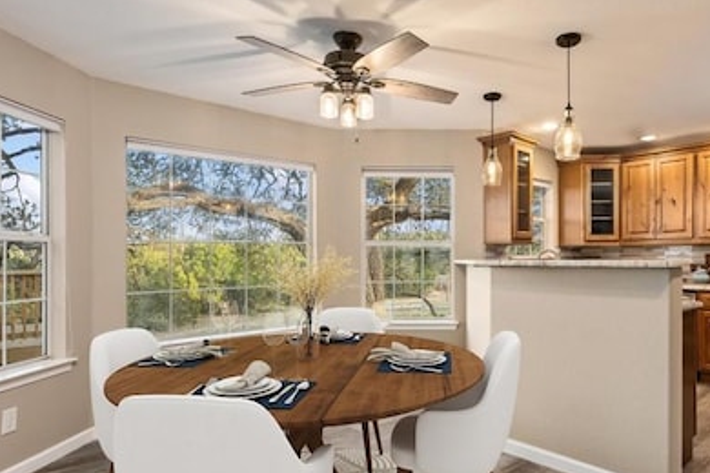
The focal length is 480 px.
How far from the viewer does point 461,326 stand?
169 inches

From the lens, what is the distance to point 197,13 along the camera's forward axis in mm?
2497

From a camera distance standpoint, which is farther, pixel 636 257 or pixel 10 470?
pixel 636 257

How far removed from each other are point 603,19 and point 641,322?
1.52 m

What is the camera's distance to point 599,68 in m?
2.83

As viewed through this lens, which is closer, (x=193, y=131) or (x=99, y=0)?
(x=99, y=0)

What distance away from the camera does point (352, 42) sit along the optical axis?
2.45 meters

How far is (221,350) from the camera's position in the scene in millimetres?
2331

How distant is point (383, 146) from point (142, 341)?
2.68 meters

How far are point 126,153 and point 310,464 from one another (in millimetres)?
3004

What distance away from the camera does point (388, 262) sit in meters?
4.44

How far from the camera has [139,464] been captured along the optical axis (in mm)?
1243

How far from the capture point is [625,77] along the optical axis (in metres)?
2.94

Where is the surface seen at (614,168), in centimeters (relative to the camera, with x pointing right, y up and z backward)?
(281, 73, -484)

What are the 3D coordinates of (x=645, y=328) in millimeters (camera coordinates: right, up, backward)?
(1462, -463, -2203)

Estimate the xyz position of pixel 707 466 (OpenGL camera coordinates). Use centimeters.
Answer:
(200, -131, -241)

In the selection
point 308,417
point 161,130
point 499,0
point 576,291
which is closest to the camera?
point 308,417

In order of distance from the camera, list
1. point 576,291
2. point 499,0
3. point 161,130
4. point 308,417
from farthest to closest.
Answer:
point 161,130 > point 576,291 > point 499,0 > point 308,417

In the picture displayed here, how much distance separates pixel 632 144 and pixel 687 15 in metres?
2.92

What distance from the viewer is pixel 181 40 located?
9.26 ft

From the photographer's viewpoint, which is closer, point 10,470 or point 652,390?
point 652,390

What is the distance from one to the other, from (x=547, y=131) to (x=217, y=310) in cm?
331

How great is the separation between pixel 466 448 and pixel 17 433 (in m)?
2.56
